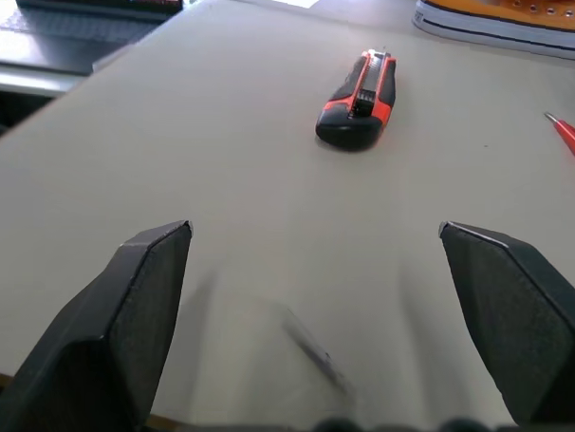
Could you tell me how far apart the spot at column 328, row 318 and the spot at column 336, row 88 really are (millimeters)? about 200 millimeters
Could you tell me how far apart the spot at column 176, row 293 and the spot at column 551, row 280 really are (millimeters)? about 79 millimeters
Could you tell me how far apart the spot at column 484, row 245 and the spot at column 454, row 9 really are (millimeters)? about 424 millimeters
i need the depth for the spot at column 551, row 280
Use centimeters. about 6.7 centimeters
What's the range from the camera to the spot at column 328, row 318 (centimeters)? about 13.0 centimeters
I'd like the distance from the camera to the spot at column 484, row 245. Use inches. about 3.3 inches
